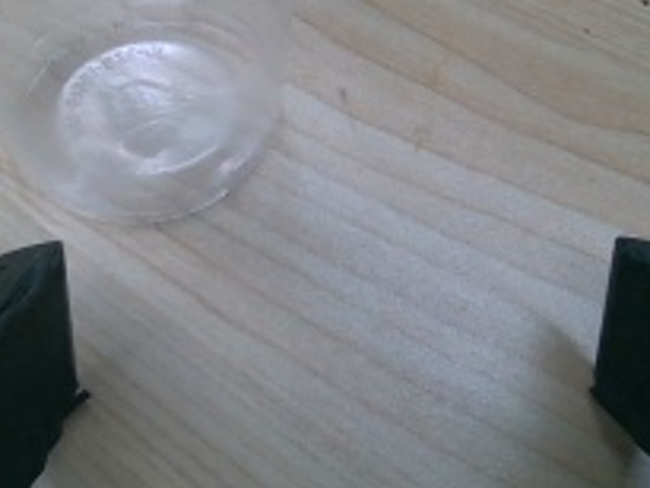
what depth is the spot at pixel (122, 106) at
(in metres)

0.117

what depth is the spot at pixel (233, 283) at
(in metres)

0.110

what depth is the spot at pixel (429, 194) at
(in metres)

0.120

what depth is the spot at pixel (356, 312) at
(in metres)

0.109

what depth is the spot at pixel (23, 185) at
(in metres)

0.116

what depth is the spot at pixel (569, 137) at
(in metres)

0.128

